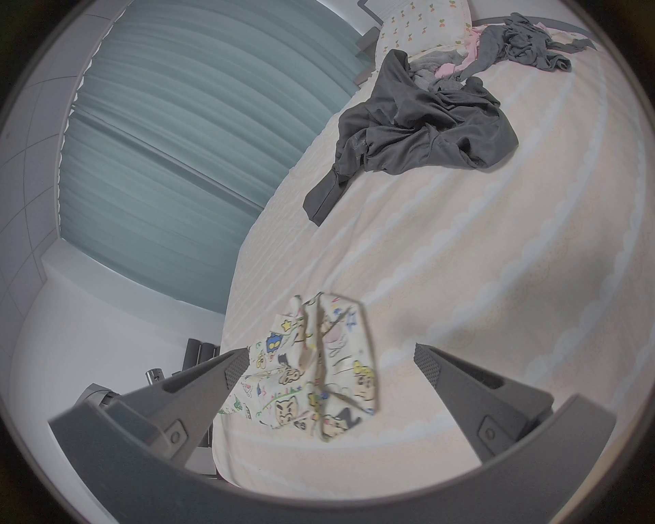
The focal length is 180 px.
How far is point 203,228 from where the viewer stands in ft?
4.869

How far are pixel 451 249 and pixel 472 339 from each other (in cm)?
9.3

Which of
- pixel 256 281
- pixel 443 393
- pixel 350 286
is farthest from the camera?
pixel 256 281

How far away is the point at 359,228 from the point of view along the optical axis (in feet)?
0.932

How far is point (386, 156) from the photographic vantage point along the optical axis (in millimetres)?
262

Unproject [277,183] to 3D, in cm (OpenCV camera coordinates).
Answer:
(-41.9, -67.0, 138.9)

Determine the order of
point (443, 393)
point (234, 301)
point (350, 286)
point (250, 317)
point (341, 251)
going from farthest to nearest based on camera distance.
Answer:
point (234, 301)
point (250, 317)
point (341, 251)
point (350, 286)
point (443, 393)

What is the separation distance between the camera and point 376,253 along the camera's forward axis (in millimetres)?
240

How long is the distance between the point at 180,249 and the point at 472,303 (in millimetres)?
2197

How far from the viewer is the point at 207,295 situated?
6.625 ft

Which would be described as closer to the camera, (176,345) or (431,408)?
(431,408)

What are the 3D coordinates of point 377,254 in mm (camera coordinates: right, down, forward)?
(69, -11, 239)

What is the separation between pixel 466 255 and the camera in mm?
148

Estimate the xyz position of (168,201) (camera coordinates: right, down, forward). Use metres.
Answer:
(-1.433, -0.551, 1.202)

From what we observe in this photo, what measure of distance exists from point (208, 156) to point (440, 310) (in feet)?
5.468

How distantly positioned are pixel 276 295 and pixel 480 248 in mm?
437

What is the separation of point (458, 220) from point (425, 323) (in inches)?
4.62

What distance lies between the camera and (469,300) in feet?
0.428

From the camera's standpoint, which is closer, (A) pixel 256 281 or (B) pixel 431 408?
(B) pixel 431 408

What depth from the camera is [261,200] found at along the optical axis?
145.7 cm

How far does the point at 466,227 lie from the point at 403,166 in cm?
15.6

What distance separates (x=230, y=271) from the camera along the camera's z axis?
190.8 centimetres
